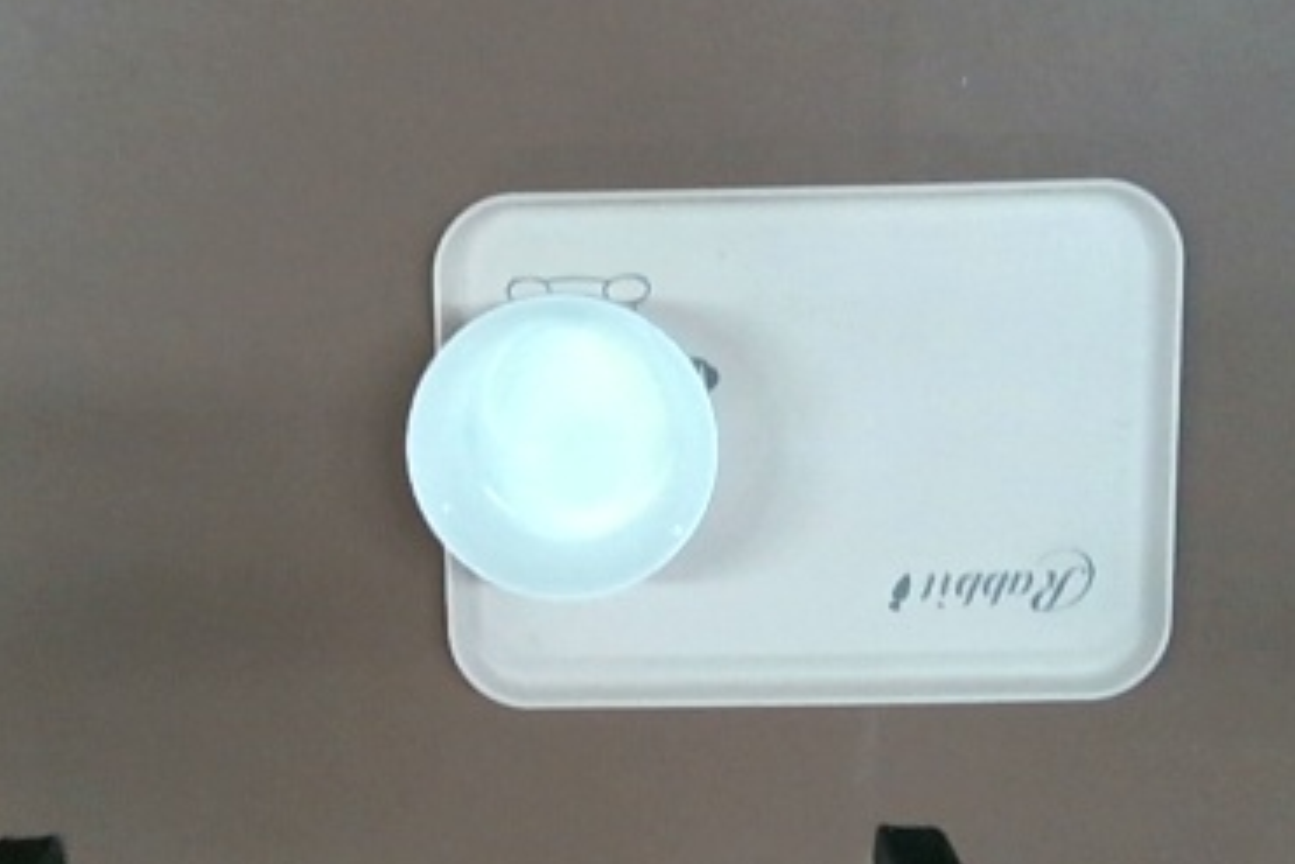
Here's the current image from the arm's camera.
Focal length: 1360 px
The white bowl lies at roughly 555 mm from the camera.
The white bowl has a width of 119 mm.
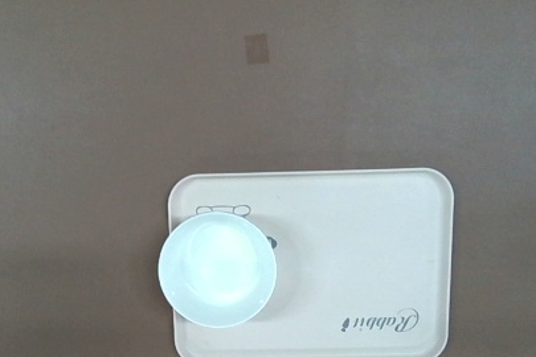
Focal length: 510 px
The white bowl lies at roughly 555 mm from the camera.
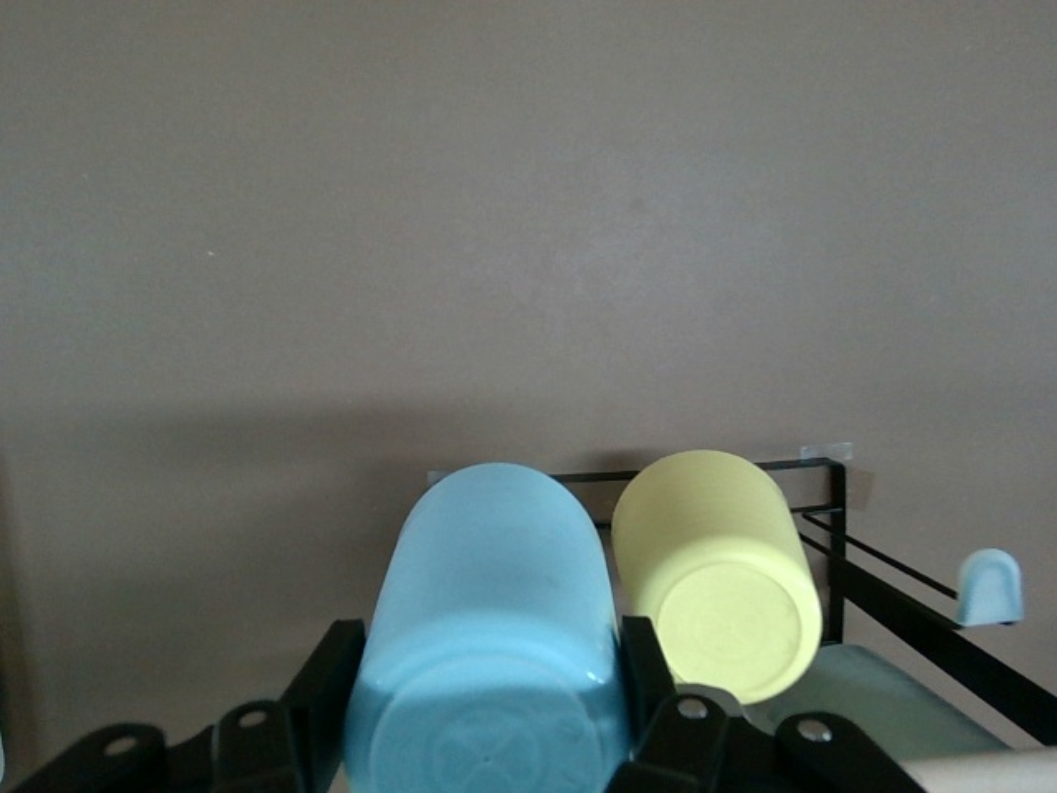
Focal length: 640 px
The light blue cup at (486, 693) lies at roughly 118 mm from the camera.
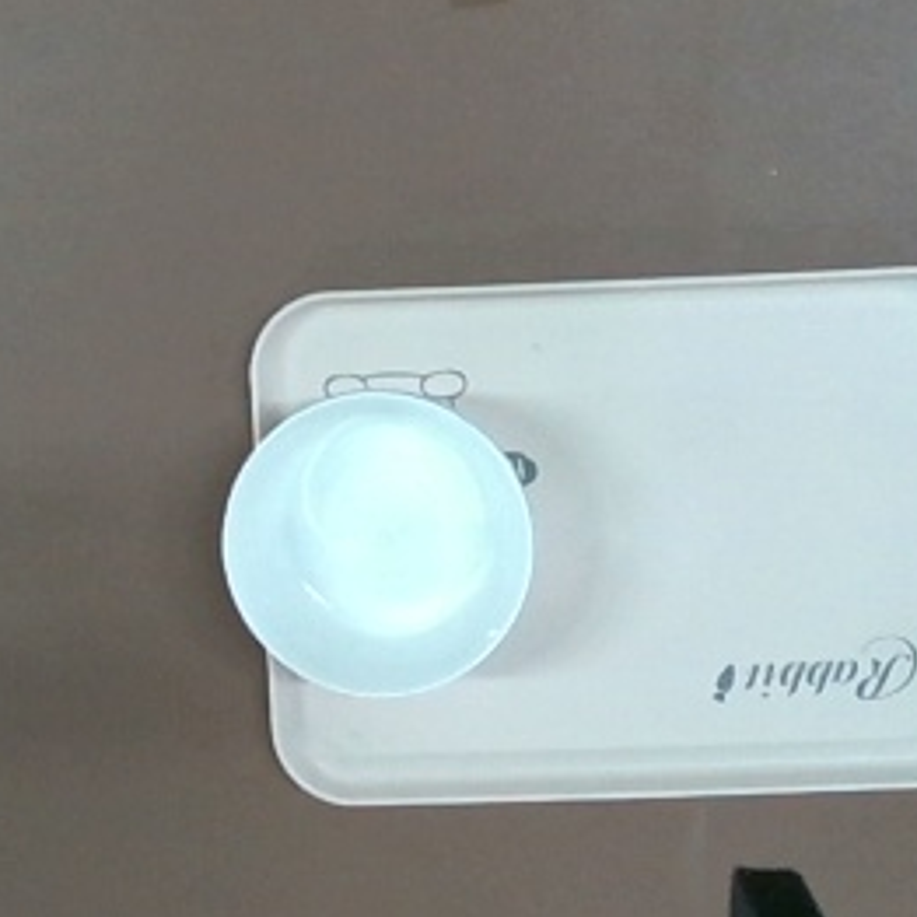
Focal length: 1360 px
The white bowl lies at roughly 556 mm from the camera.
